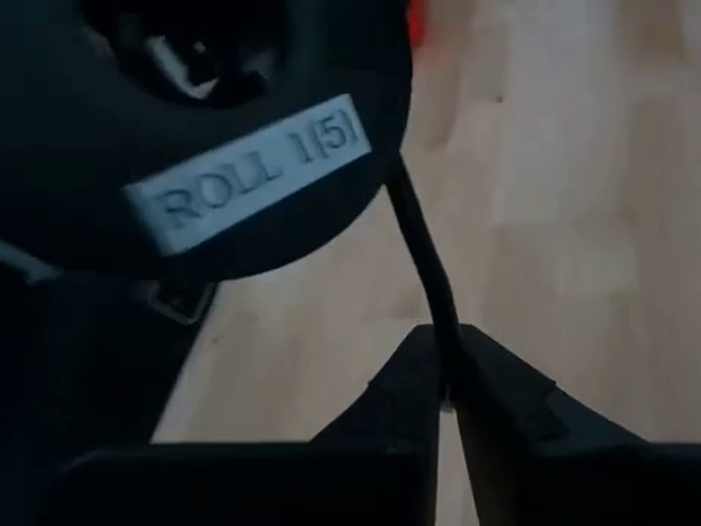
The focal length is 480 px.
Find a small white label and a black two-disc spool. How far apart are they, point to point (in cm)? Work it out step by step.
Small white label: pixel (228, 183), depth ≈ 7.4 cm
Black two-disc spool: pixel (75, 116), depth ≈ 6.3 cm
Gap across the image ≈ 1.8 cm
Depth gap = 7.4 − 6.3 = 1.1 cm
Straight-line distance = √(gap across the image² + depth gap²) = √(1.8² + 1.1²) = 2.1 cm
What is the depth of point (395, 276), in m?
0.324
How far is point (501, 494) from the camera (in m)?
0.071
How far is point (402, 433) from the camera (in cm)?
6.1
